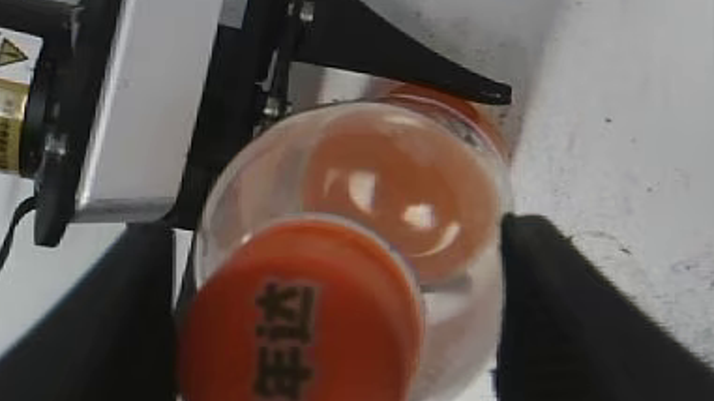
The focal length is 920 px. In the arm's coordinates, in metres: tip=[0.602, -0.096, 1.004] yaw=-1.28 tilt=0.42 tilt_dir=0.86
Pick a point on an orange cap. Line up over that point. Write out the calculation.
Orange cap: pixel (300, 334)
Going straight down, the gripper lands at: (339, 296)
Offset right in the picture ≈ -0.003 m
Offset up in the picture ≈ -0.003 m
Picture right, in the arm's axes = (cos(yaw), sin(yaw)) = (cos(-1.28), sin(-1.28)) = (0.287, -0.958)
Picture up, in the arm's axes = (-sin(yaw), cos(yaw)) = (0.958, 0.287)
Move = offset right × picture right + offset up × picture up = -0.003 × (0.287, -0.958) + (-0.003) × (0.958, 0.287) = (-0.004, 0.002) m
Goal = tip + move = (0.602, -0.096) + (-0.004, 0.002) = (0.598, -0.094) m
Length of the move = √((-0.004)² + 0.002²) = 0.004 m
Lined up to begin with (within 0.02 m)? 0.004 < 0.02, so yes
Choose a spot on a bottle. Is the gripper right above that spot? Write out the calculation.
Bottle: pixel (347, 310)
Going straight down, the gripper lands at: (339, 296)
Offset right in the picture ≈ 0.002 m
Offset up in the picture ≈ -0.001 m
Picture right, in the arm's axes = (cos(yaw), sin(yaw)) = (cos(-1.28), sin(-1.28)) = (0.287, -0.958)
Picture up, in the arm's axes = (-sin(yaw), cos(yaw)) = (0.958, 0.287)
Move = offset right × picture right + offset up × picture up = 0.002 × (0.287, -0.958) + (-0.001) × (0.958, 0.287) = (0.000, -0.002) m
Goal = tip + move = (0.602, -0.096) + (0.000, -0.002) = (0.602, -0.098) m
Length of the move = √(0.000² + (-0.002)²) = 0.002 m
Lined up (within 0.02 m)? 0.002 < 0.02, so yes
